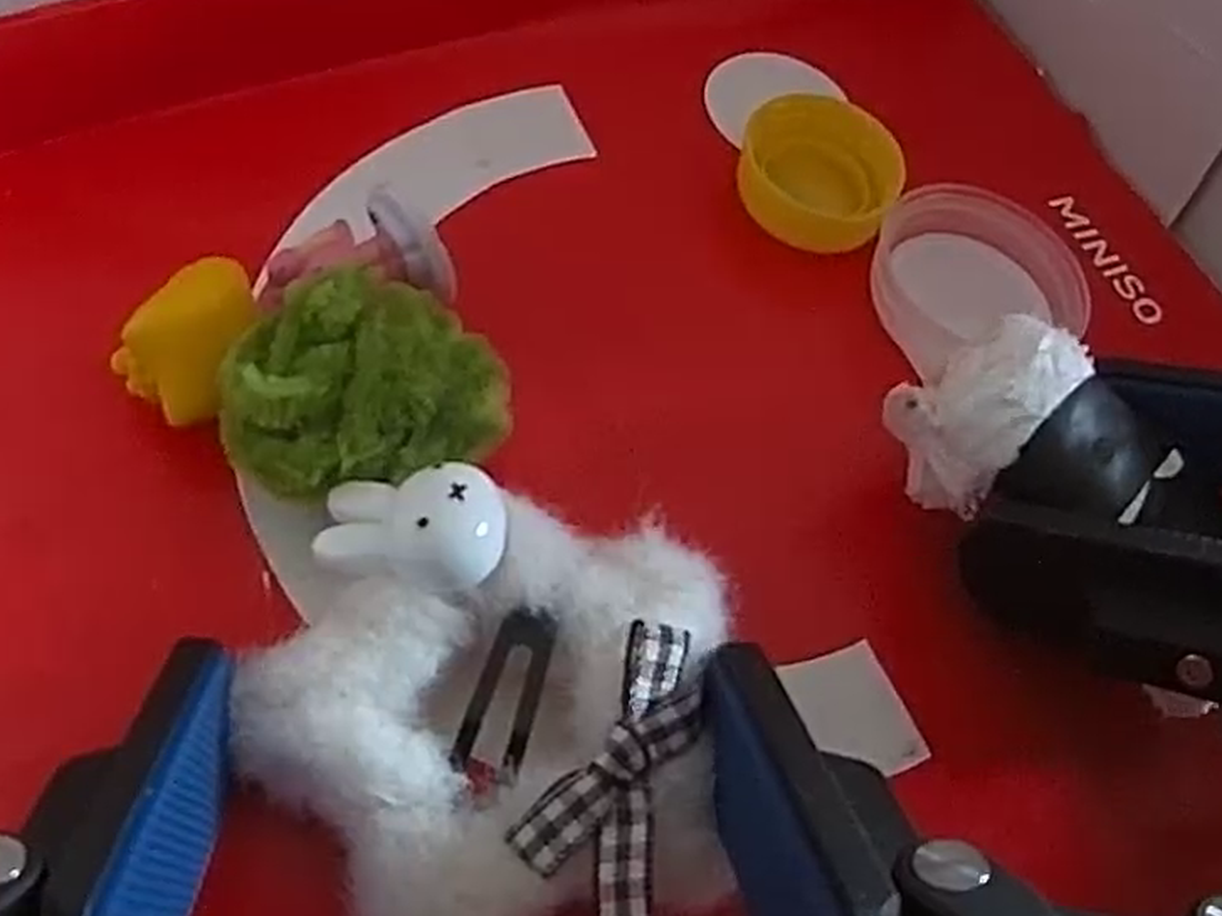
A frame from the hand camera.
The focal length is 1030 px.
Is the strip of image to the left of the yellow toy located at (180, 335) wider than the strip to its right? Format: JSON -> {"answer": "no"}
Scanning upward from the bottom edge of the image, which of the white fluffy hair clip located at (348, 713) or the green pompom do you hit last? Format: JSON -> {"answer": "the green pompom"}
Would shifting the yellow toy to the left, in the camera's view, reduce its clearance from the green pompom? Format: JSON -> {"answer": "no"}
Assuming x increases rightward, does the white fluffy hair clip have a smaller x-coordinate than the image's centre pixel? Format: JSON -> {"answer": "yes"}
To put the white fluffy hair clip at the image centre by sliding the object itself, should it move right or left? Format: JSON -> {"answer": "right"}
